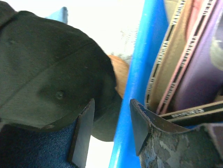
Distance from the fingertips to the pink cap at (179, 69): 74mm.
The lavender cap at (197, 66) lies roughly 89mm from the fingertips.
